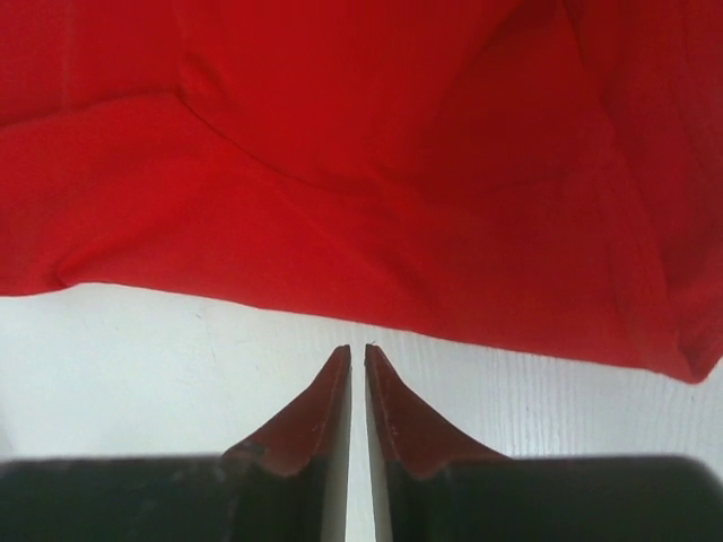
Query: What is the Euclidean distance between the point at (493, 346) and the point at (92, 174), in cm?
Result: It's about 25.0 cm.
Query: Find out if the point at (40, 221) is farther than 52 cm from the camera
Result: no
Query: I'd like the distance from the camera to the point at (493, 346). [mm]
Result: Around 204 mm.
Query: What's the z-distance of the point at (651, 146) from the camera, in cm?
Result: It's 14.7 cm away.
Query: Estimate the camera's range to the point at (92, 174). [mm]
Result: Around 247 mm.
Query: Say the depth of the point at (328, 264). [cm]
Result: I'd estimate 22.2 cm.
